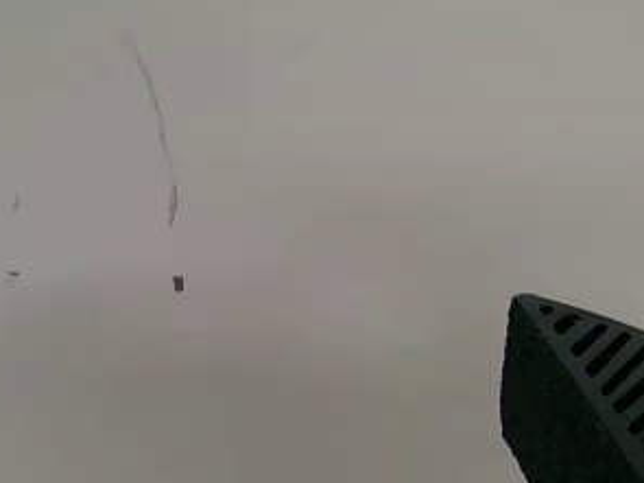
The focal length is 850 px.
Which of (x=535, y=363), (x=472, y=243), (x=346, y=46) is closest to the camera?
(x=535, y=363)

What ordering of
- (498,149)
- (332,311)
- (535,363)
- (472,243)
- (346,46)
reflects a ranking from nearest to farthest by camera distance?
(535,363), (332,311), (472,243), (498,149), (346,46)

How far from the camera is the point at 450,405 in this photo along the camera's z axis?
28.3 centimetres

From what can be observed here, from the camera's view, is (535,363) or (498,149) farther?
(498,149)

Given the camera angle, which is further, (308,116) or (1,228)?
(308,116)

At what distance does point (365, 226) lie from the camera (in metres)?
0.323

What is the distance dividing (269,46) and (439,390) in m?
0.173

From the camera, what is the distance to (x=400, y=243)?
1.050 ft

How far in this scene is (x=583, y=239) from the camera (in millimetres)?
330

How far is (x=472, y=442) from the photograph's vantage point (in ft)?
0.903

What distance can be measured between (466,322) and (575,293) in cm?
4.4

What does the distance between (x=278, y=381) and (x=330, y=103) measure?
130mm

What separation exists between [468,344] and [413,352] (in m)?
0.020

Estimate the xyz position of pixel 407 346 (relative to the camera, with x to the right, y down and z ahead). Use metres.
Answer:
(0.029, 0.036, 0.294)

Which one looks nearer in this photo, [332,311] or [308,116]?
[332,311]

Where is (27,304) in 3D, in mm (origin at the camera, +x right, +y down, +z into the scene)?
(-102, 22, 288)

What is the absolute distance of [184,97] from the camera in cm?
35.4

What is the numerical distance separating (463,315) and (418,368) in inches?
1.11

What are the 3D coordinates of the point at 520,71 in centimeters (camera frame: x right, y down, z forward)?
(8.6, -7.3, 38.2)

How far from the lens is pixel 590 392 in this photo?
99 mm

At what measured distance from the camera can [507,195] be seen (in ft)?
1.113

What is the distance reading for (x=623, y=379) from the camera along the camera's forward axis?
0.332 feet

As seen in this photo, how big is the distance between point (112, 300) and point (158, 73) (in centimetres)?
11.3
